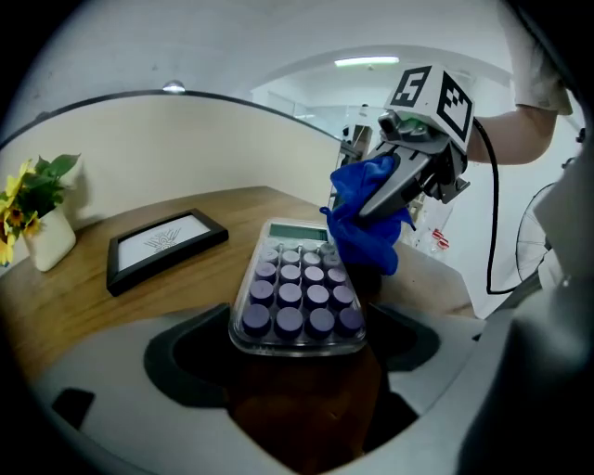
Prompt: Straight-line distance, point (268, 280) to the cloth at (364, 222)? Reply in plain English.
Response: My estimate is 118 mm.

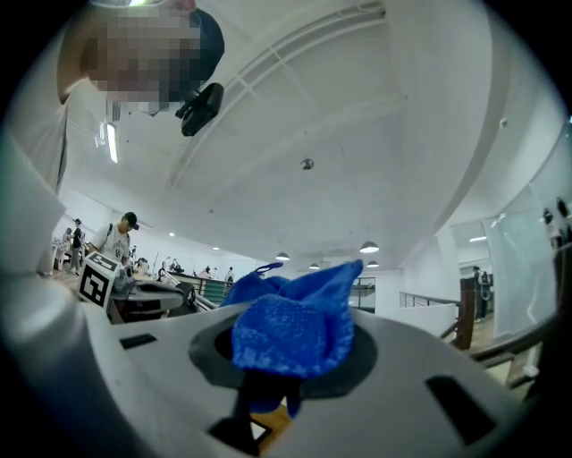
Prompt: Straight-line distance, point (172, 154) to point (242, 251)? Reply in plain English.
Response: My estimate is 3887 mm.

